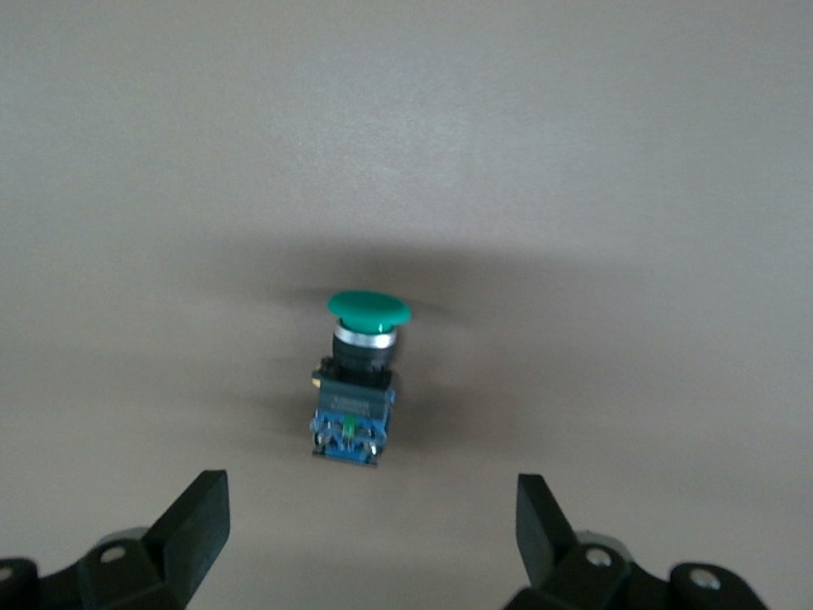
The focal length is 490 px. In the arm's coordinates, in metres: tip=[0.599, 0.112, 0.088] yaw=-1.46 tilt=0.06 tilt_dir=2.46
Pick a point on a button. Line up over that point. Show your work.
Button: at (360, 383)
Where the gripper would land: (392, 407)
Error right in the image ~ -0.016 m
Error up in the image ~ 0.014 m
Image right, in the arm's axes = (cos(yaw), sin(yaw)) = (cos(-1.46), sin(-1.46)) = (0.111, -0.994)
Image up, in the arm's axes = (-sin(yaw), cos(yaw)) = (0.994, 0.111)
Move = error right * image right + error up * image up = -0.016 * (0.111, -0.994) + 0.014 * (0.994, 0.111) = (0.012, 0.017) m
Goal = tip + move = (0.599, 0.112) + (0.012, 0.017) = (0.611, 0.129) m
Distance to move = sqrt(0.012**2 + 0.017**2) = 0.021 m
Already lined up (within 0.02 m)? 0.021 >= 0.02, so no
